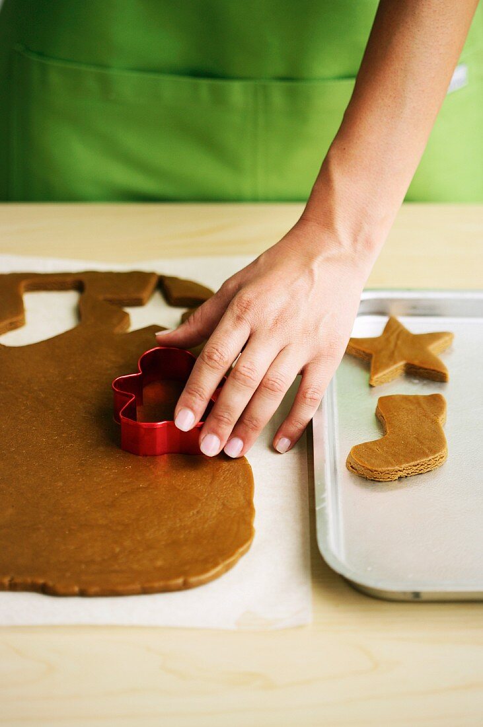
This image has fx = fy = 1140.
What's the distance to the boot-shaped gingerbread cookie at (403, 439) from the camera position? [centimeters] Leave out the unit.
Answer:
72.9
Work out how far the star-shaped gingerbread cookie at (402, 353) is from the camera's viewpoint. [centimeters] Leave out the unit.
Answer:
81.0
In terms of depth, which comes first from the camera: pixel (328, 103) or pixel (76, 489)?
Answer:
pixel (76, 489)
What's the camera's distance to the red cookie cutter at (133, 399)? [centimeters] Leave out the unit.
Answer:
73.9
What's the depth to pixel (438, 199)? [centimeters] Leave out the unit.
Answer:
103.5
Check: pixel (310, 107) nearer than 200 cm to camera?
Answer:
Yes
how far is the star-shaped gingerbread cookie at (402, 353) from the boot-shaped gingerbread cookie at (403, 439) in real life
[centimeters] Leave out the unit.
Answer:
9.8
